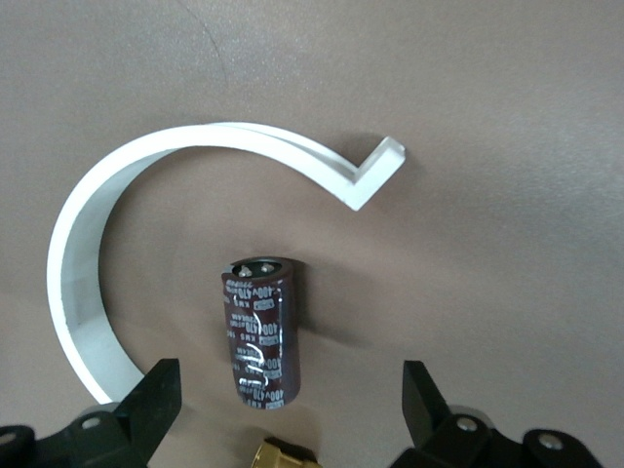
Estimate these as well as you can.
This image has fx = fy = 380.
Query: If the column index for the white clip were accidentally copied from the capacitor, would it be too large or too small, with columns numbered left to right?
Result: Too large.
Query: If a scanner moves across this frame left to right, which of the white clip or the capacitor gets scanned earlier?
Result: The white clip.
